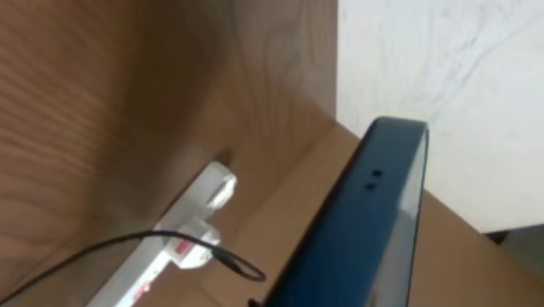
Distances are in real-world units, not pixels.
Going straight from point <55, 267> to point <337, 51> covers forty-two centimetres.
In the real scene, point <313, 56> and point <293, 77> are separated by four centimetres, point to point.
Comparing point <293, 77> and point <55, 267>, the smaller distance from the camera belongs to point <55, 267>.
The image puts point <313, 56> at a depth of fifty-eight centimetres.
